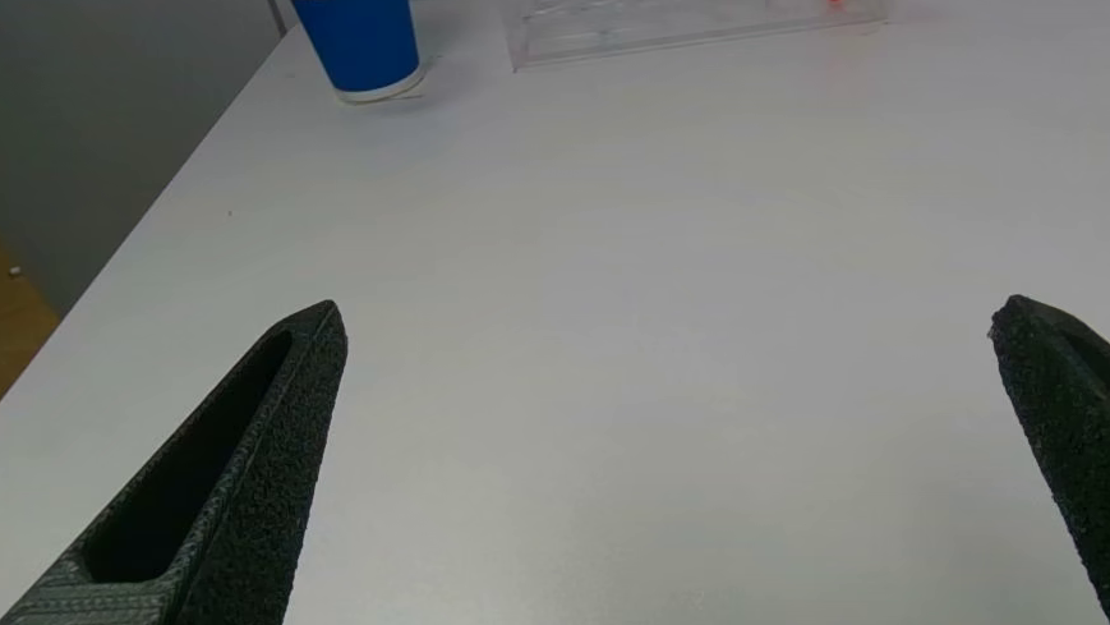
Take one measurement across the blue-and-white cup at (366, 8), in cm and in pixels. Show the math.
True size ≈ 6.7 cm
Opposite edges: (302, 20), (409, 1)
Size in pixels = √((409 − 302)² + (20 − 1)²) = 109 px
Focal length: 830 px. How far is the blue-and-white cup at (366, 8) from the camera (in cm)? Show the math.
Distance from the camera = focal length × true size / size in pixels = 830 × 6.7 / 109 = 51.0 cm
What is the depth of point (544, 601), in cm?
24.8
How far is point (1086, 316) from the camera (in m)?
0.303
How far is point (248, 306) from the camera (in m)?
0.384
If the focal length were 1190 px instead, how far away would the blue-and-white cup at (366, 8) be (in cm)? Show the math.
Distance from the camera = focal length × true size / size in pixels = 1190 × 6.7 / 109 = 73.1 cm
